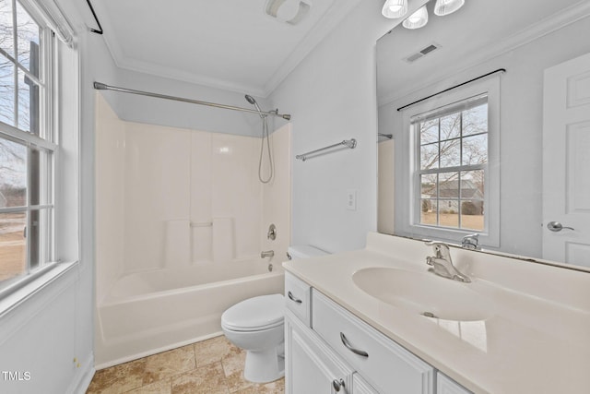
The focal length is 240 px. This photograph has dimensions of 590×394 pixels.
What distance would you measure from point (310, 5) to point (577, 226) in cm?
171

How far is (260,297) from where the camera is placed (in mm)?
1730

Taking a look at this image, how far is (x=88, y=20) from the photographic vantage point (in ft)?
4.84

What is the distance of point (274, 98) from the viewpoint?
264 cm

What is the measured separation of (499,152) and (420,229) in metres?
0.43

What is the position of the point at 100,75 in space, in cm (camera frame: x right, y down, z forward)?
(-142, -89, 173)

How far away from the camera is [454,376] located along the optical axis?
0.41 meters

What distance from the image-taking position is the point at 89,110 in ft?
4.94

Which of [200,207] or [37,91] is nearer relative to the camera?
[37,91]

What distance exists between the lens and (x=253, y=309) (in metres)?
1.55

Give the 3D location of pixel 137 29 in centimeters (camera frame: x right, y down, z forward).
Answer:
(-120, -127, 180)

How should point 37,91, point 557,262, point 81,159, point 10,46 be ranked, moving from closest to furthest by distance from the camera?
point 557,262 < point 10,46 < point 37,91 < point 81,159

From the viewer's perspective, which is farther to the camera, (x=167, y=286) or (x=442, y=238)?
(x=167, y=286)

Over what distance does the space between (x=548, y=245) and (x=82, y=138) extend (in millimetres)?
2190

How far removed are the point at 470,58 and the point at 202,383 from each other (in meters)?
2.10

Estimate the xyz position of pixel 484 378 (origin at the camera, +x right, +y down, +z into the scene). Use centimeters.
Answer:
(31, 29, 38)

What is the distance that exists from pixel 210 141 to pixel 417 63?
2.13 metres

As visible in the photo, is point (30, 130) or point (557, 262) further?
point (30, 130)

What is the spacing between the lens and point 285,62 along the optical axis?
2.19 metres

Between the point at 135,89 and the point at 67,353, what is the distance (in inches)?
85.8

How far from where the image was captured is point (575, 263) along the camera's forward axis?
677mm

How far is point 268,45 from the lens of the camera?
1967 mm

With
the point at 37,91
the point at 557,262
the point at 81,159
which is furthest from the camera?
the point at 81,159
